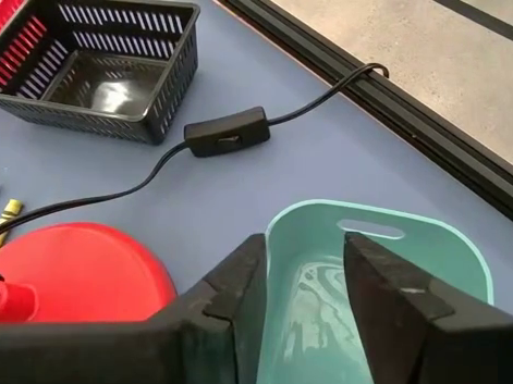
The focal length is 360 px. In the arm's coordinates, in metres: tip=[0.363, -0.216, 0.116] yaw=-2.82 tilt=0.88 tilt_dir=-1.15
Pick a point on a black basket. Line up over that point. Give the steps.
Black basket: at (86, 66)
Where the gripper would land: (312, 322)
Gap right in the picture ≈ -0.197 m
Gap up in the picture ≈ 0.228 m
Picture right, in the arm's axes = (cos(yaw), sin(yaw)) = (cos(-2.82), sin(-2.82)) = (-0.949, -0.316)
Picture up, in the arm's axes = (-sin(yaw), cos(yaw)) = (0.316, -0.949)
Move = gap right × picture right + gap up × picture up = -0.197 × (-0.949, -0.316) + 0.228 × (0.316, -0.949) = (0.259, -0.154) m
Target = tip + move = (0.363, -0.216) + (0.259, -0.154) = (0.622, -0.370) m
Length of the move = √(0.259² + (-0.154)²) = 0.301 m
Lined up to begin with (within 0.02 m)? 0.301 ≥ 0.02, so no
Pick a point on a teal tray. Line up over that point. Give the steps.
Teal tray: at (313, 359)
Where the gripper would land: (312, 322)
Gap right in the picture ≈ -0.001 m
Gap up in the picture ≈ -0.021 m
Picture right, in the arm's axes = (cos(yaw), sin(yaw)) = (cos(-2.82), sin(-2.82)) = (-0.949, -0.316)
Picture up, in the arm's axes = (-sin(yaw), cos(yaw)) = (0.316, -0.949)
Move = gap right × picture right + gap up × picture up = -0.001 × (-0.949, -0.316) + (-0.021) × (0.316, -0.949) = (-0.006, 0.020) m
Target = tip + move = (0.363, -0.216) + (-0.006, 0.020) = (0.357, -0.196) m
Length of the move = √((-0.006)² + 0.020²) = 0.021 m
Lined up to begin with (within 0.02 m)? 0.021 ≥ 0.02, so no
